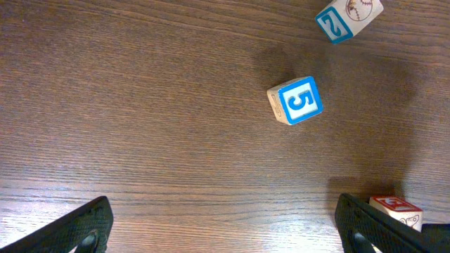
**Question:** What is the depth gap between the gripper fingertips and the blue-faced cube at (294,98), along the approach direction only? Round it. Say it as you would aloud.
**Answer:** ten centimetres

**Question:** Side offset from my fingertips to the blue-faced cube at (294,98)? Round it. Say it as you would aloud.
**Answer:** five centimetres to the right

